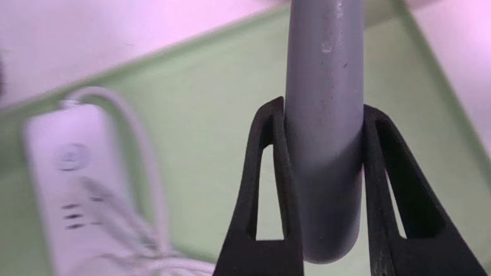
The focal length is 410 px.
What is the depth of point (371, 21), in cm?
35.8
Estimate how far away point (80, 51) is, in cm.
31.5
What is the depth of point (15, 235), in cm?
27.6
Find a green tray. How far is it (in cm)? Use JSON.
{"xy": [196, 88], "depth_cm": 32.0}
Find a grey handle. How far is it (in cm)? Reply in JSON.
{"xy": [325, 38], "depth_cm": 12.1}
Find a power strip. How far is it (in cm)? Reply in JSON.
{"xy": [69, 135], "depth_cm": 26.8}
